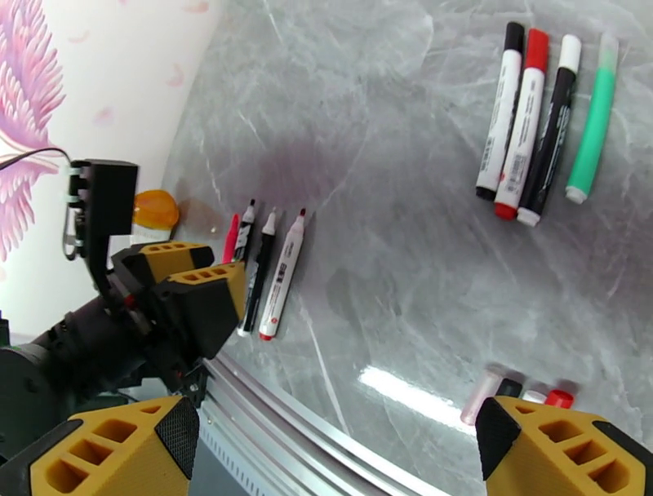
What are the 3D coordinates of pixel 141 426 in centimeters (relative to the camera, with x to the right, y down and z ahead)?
(-4.8, 4.4, 6.6)

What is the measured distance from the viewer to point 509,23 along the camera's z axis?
189 mm

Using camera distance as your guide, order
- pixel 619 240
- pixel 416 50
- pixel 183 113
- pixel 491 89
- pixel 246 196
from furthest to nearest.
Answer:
pixel 183 113 → pixel 246 196 → pixel 416 50 → pixel 491 89 → pixel 619 240

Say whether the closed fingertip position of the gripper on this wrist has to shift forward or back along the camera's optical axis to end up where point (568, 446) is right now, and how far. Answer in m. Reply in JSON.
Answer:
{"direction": "back", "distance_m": 0.035}

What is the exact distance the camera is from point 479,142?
21.9 centimetres

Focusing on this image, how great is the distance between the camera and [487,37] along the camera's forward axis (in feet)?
0.706

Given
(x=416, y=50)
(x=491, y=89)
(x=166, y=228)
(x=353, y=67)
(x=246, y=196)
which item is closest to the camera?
(x=491, y=89)

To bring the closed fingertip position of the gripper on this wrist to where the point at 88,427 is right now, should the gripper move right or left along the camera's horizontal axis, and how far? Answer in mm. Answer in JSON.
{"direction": "left", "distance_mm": 64}

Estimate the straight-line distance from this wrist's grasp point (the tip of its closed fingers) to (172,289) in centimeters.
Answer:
14.8

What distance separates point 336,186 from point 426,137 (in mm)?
93

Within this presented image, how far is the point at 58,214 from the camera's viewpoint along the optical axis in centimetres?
53.1

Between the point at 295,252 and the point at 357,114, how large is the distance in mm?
139

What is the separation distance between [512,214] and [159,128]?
72.3 centimetres

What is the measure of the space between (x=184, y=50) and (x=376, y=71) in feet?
1.950

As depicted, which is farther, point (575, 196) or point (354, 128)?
point (354, 128)

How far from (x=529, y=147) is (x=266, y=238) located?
9.95 inches

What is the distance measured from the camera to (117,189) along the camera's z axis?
162mm

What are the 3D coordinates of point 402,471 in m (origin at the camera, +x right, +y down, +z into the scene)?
(0.051, 0.170, 0.222)

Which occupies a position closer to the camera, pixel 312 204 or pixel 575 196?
pixel 575 196

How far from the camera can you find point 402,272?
250 millimetres

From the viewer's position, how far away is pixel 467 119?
8.88 inches

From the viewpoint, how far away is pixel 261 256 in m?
0.344

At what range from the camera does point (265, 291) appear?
0.351 meters

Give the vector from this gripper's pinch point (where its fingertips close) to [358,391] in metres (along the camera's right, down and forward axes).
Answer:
(0.016, 0.064, 0.170)

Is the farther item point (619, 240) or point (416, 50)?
point (416, 50)

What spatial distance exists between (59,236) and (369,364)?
685 millimetres

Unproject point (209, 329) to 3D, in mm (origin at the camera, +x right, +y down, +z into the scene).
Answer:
(-83, 52, 212)
